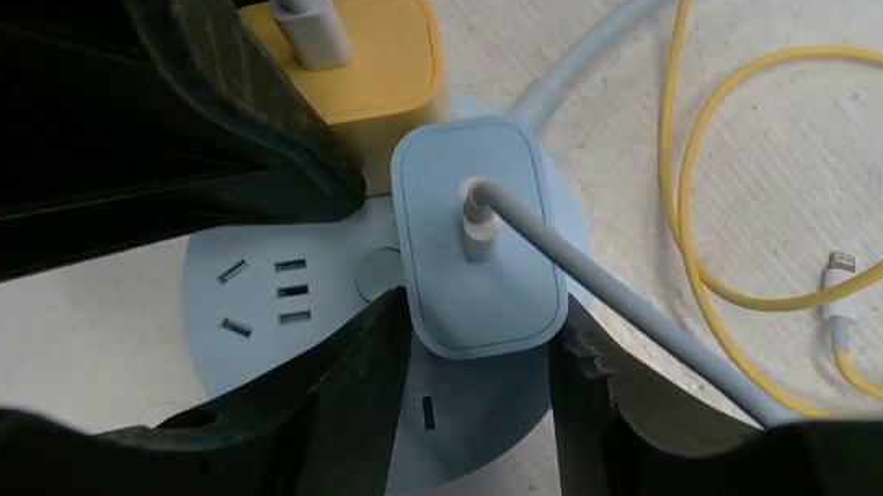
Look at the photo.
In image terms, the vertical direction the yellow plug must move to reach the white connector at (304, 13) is up.
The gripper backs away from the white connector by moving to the right.
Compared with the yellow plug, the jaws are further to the right in the image.
